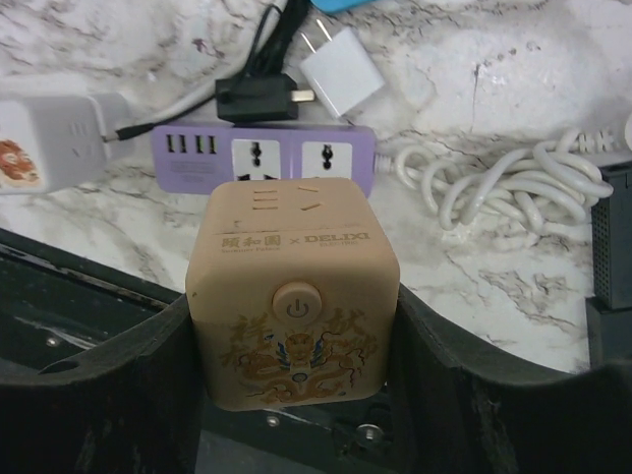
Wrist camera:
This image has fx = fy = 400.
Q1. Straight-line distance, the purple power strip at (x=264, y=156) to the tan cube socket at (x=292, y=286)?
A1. 190 millimetres

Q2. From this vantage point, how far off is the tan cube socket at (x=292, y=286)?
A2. 102 millimetres

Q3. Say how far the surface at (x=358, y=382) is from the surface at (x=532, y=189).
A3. 188 millimetres

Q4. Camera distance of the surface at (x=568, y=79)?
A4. 255 millimetres

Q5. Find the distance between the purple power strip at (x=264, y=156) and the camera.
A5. 276 millimetres

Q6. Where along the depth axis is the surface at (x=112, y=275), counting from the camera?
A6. 376 millimetres

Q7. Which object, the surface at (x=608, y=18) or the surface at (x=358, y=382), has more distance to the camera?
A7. the surface at (x=608, y=18)

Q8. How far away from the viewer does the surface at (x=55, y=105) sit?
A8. 248 millimetres

